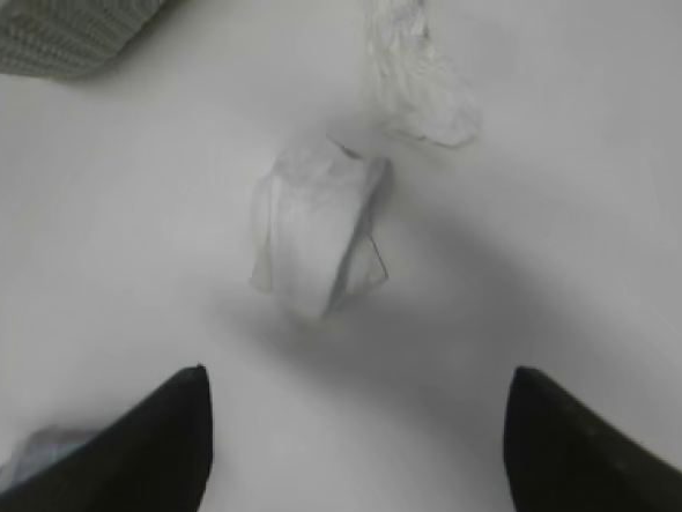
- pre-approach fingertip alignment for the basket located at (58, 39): 10.0 cm left; 7.2 cm up
